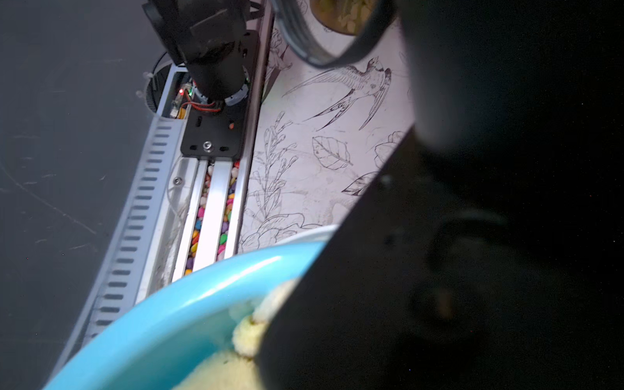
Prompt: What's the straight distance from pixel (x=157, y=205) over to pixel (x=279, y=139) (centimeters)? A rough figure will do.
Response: roughly 16 cm

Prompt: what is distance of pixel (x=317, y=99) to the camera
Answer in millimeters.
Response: roughly 358 mm

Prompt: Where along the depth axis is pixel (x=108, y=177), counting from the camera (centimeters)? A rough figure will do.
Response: roughly 31 cm

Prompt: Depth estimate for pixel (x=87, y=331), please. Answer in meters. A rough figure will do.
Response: roughly 0.26 m

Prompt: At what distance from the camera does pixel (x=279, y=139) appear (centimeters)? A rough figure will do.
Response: roughly 34 cm

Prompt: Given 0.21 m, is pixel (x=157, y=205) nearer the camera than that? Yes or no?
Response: no

